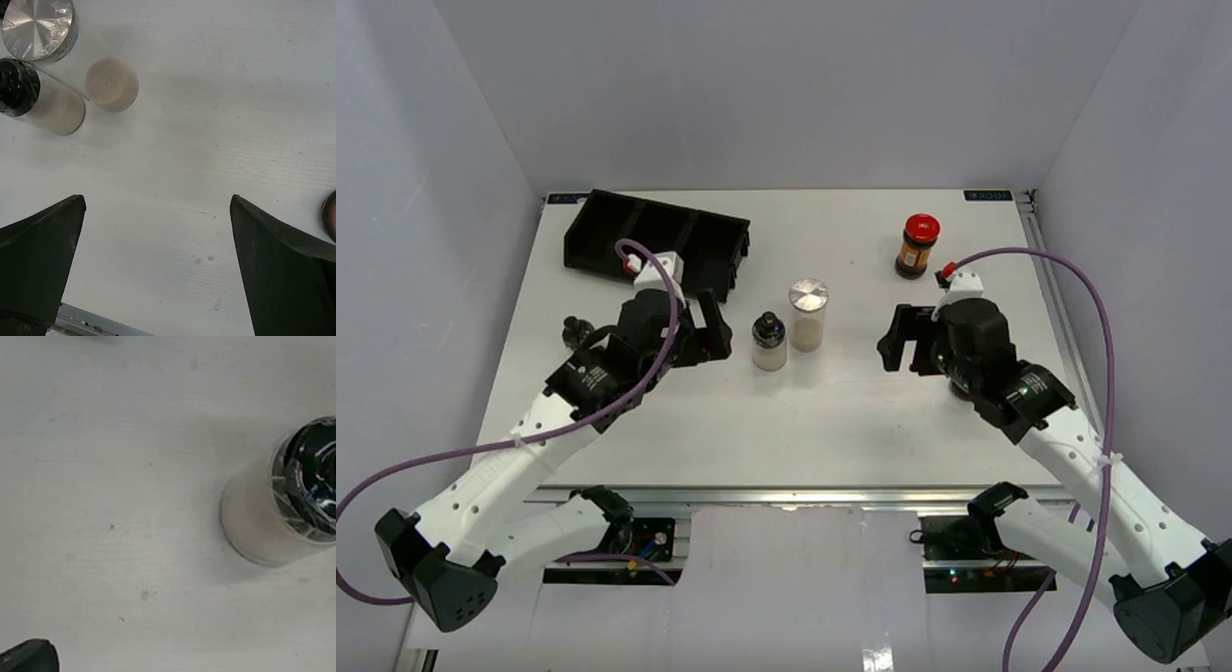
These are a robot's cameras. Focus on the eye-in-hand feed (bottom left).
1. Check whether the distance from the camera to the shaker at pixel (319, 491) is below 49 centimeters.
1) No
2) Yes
2) Yes
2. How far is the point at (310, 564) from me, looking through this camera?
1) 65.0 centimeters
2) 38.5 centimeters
2) 38.5 centimeters
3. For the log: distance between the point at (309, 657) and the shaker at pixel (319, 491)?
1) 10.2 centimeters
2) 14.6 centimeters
2) 14.6 centimeters
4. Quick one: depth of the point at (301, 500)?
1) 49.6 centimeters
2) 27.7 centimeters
2) 27.7 centimeters
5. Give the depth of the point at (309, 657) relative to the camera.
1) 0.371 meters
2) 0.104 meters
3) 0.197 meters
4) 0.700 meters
1) 0.371 meters
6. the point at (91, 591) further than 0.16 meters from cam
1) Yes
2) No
1) Yes
